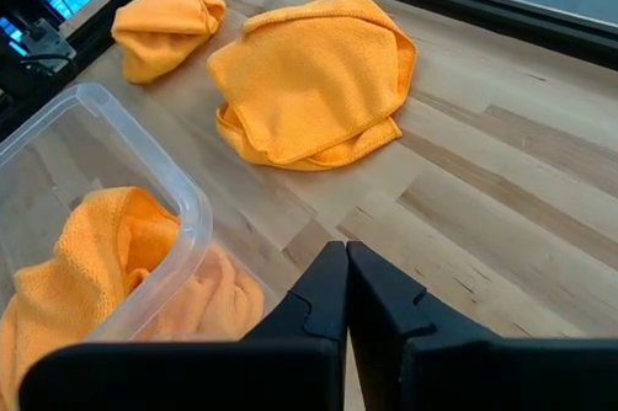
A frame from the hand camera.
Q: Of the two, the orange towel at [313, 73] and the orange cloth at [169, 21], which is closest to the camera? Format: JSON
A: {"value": "orange towel"}
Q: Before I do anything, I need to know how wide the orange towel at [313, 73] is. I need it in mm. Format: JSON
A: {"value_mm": 198}
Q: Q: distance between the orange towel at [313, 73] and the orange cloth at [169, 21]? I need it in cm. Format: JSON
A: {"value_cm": 22.1}
